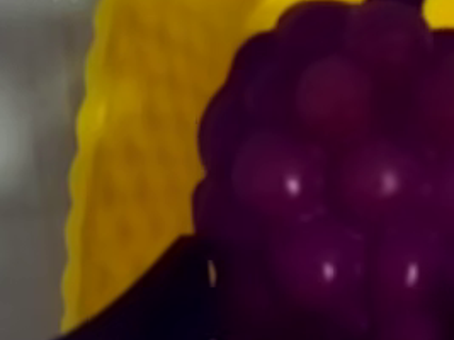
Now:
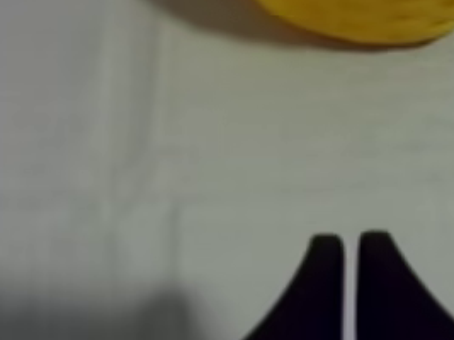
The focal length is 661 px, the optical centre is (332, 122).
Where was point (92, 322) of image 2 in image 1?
out of view
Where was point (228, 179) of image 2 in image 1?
out of view
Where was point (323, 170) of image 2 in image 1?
out of view
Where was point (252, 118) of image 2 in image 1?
out of view
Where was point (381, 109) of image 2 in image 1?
out of view
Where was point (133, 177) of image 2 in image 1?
out of view
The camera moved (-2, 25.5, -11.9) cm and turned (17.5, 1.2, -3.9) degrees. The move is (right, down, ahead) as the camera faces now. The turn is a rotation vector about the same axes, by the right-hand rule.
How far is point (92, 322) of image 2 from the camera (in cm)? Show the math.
Match in image 1: out of view, so can't triangulate
Depth by eye ≈ 30.8 cm
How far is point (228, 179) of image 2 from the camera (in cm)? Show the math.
Match in image 1: out of view, so can't triangulate
Depth by eye ≈ 33.9 cm
